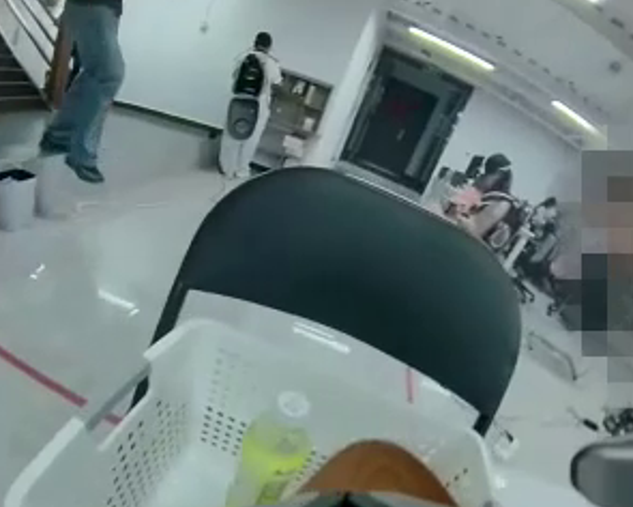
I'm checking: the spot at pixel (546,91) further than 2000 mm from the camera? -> Yes
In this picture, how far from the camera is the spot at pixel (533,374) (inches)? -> 72.4 in
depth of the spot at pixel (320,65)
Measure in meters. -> 3.775 m
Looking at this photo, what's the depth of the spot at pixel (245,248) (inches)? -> 15.5 in
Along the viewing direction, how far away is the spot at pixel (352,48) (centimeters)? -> 368.3 cm
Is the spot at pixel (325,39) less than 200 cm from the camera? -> No
